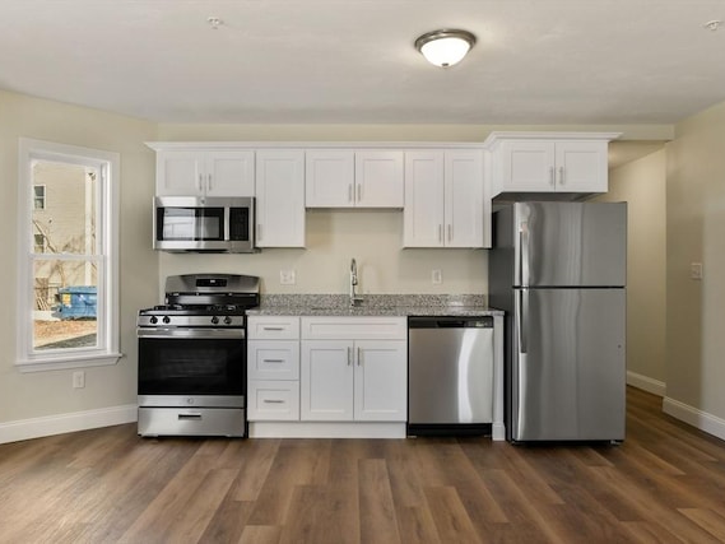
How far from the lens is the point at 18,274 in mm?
3291

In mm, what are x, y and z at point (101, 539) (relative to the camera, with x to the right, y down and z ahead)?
(-1183, 1211, 2072)

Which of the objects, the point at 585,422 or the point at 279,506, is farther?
the point at 585,422

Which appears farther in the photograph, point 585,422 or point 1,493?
point 585,422

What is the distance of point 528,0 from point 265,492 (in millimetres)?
2819

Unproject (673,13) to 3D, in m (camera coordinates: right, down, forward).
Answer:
(1.50, -1.25, 2.28)

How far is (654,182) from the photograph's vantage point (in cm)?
478

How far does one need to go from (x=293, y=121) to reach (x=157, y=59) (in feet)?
4.27

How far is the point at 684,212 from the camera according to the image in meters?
3.88

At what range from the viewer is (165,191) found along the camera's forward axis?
12.0ft

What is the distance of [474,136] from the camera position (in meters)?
4.00

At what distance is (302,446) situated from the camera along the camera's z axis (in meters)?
3.23

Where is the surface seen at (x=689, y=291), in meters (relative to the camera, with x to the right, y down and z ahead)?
(2.65, 0.15, 3.83)

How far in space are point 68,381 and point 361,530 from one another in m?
2.63

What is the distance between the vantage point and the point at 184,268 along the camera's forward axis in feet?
12.9

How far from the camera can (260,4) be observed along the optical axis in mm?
2188

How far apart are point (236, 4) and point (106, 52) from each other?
1.02m

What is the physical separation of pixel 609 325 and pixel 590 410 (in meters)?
0.61

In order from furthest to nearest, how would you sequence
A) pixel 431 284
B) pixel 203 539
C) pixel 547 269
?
1. pixel 431 284
2. pixel 547 269
3. pixel 203 539

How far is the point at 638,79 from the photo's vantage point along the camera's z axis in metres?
3.09

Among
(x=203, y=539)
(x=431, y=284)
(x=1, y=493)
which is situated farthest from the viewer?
(x=431, y=284)

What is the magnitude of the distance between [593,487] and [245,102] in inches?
134

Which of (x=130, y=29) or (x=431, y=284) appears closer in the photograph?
(x=130, y=29)
